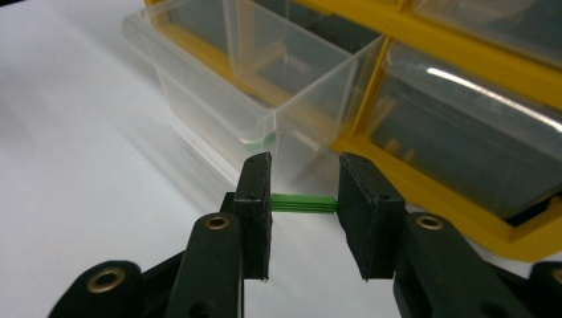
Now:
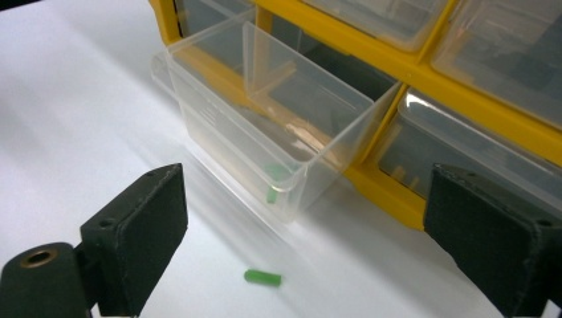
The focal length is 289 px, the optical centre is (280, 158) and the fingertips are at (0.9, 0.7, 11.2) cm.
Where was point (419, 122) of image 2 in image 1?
[404, 77]
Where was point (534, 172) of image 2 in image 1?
[533, 122]
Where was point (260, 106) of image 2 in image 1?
[248, 84]
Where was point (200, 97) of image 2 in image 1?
[168, 53]
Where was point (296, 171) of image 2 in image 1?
[262, 118]
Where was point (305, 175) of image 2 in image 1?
[275, 125]
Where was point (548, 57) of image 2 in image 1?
out of view
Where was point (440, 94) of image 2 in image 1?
[424, 42]
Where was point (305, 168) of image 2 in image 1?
[273, 116]
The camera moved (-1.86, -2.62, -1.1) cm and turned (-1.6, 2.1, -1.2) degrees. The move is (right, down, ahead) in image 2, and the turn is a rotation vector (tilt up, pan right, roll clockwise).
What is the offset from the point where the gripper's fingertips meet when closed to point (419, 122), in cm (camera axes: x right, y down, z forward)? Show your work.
In image 1: (404, 77)
Lens distortion: small
With the camera's turn undone = (404, 77) rotated by (1.6, -2.1, 1.2) degrees = (394, 72)
Shift in y = 72 - 122 = -50 px
Pixels from centre = 72 - 158 = -86 px
Depth = (focal length × move down - pixels from centre × move ahead) / shift = (289 × (-2.62) - (-86) × (-1.1)) / (-50) = (-757.18 - 94.6) / (-50) = -851.78 / (-50) = 17.0 cm
Right of the camera = (x - centre x) × depth / focal length = (419 - 280) × 17.0 / 289 = 8.2 cm
Down from the camera = (y - centre y) × depth / focal length = (122 - 158) × 17.0 / 289 = -2.1 cm
From the fingertips = (right, down, depth) - fingertips = (8.2, -2.1, 17.0) - (0.9, 0.7, 11.2) = (7.3, -2.8, 5.8) cm
Would closing now pinch that exact spot? no
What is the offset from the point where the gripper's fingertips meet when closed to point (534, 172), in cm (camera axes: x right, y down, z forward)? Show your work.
In image 1: (533, 122)
Lens distortion: small
With the camera's turn undone = (533, 122) rotated by (1.6, -2.1, 1.2) degrees = (516, 120)
Shift in y = 120 - 172 = -52 px
Pixels from centre = 120 - 158 = -38 px
Depth = (focal length × move down - pixels from centre × move ahead) / shift = (289 × (-2.62) - (-38) × (-1.1)) / (-52) = (-757.18 - 41.8) / (-52) = -798.98 / (-52) = 15.4 cm
Right of the camera ≈ 13.7 cm
Down from the camera ≈ 0.8 cm
From the fingertips = (right, down, depth) - fingertips = (13.7, 0.8, 15.4) - (0.9, 0.7, 11.2) = (12.8, 0.1, 4.2) cm
Would closing now pinch that exact spot? no
